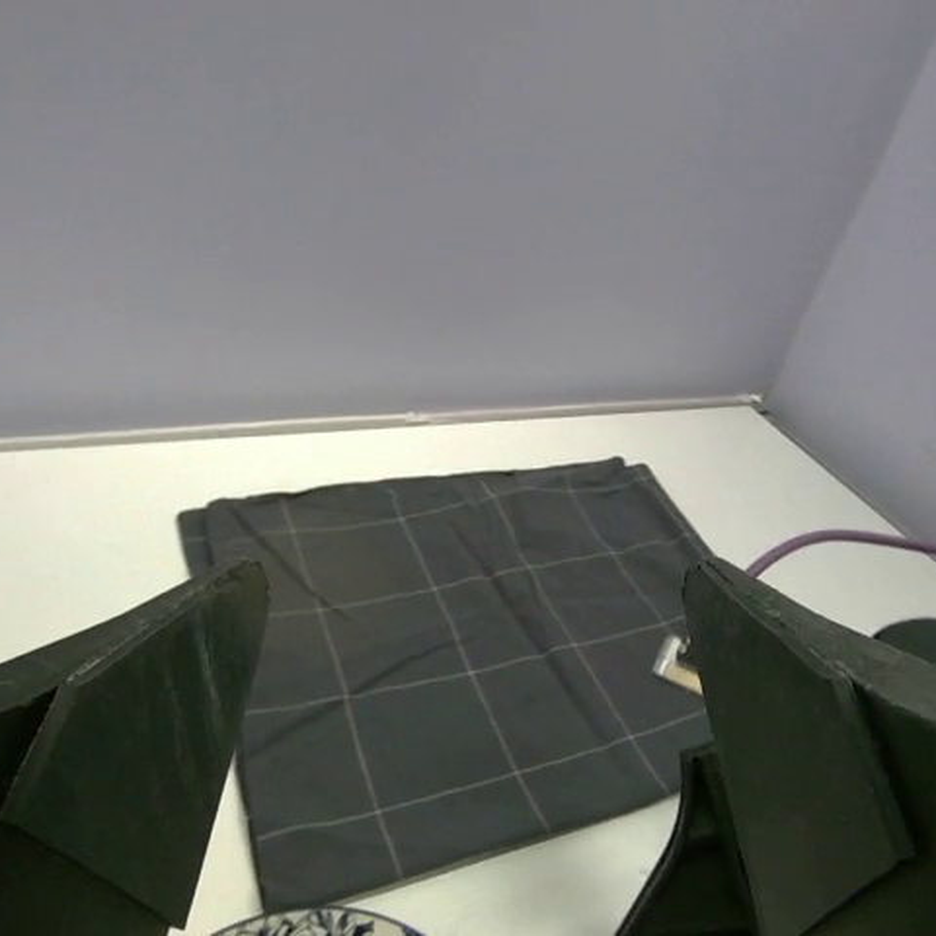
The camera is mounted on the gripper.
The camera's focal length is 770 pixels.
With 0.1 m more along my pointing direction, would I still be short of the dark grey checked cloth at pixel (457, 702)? yes
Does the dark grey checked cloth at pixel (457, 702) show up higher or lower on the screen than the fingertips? lower
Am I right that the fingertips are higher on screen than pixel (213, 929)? yes
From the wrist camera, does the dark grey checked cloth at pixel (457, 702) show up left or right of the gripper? left
